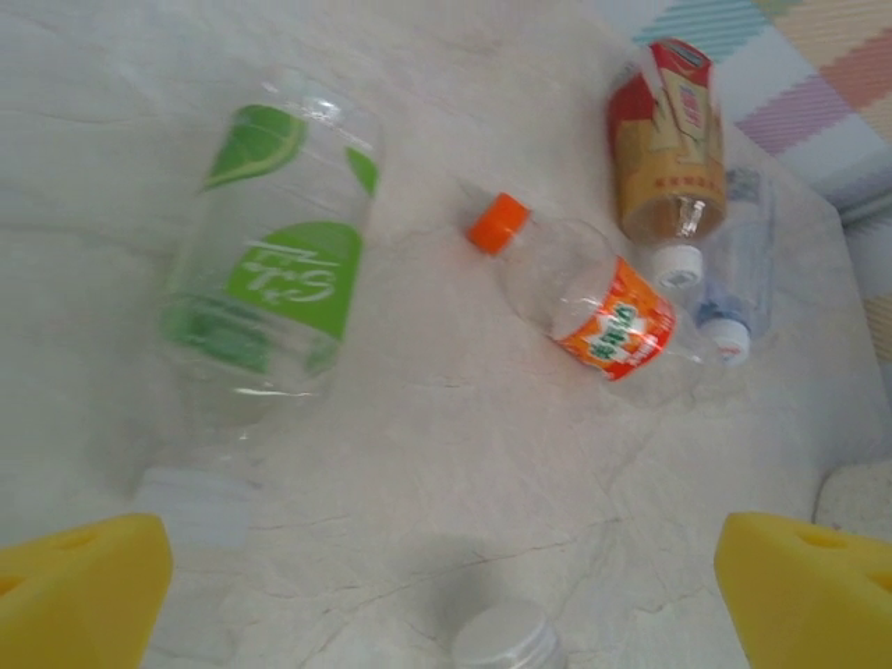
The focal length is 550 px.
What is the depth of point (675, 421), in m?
0.357
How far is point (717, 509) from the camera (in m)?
0.354
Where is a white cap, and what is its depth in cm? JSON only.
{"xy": [729, 333], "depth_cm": 35.7}
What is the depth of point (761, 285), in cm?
37.6
